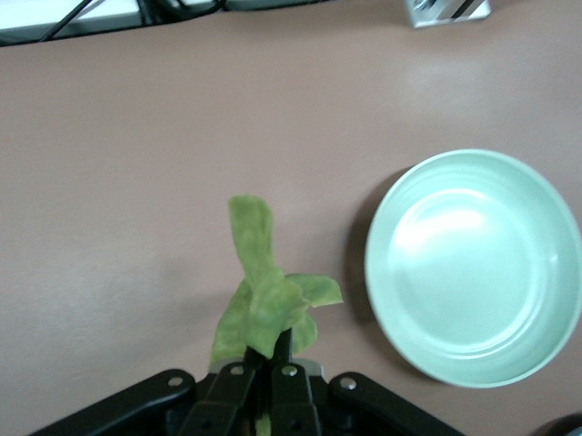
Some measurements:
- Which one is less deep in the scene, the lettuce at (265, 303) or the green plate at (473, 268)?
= lettuce
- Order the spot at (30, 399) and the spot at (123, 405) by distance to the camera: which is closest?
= spot at (123, 405)
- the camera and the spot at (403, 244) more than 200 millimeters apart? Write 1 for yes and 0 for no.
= 1
